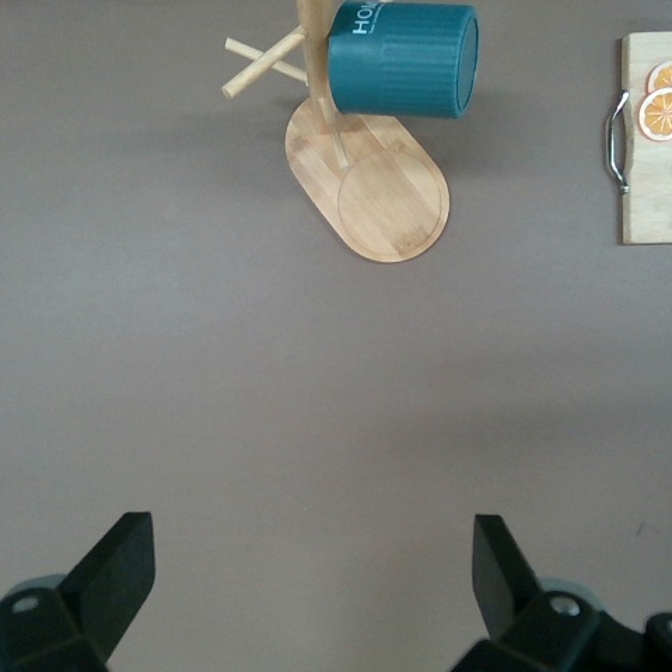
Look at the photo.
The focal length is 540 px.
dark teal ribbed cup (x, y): (402, 58)
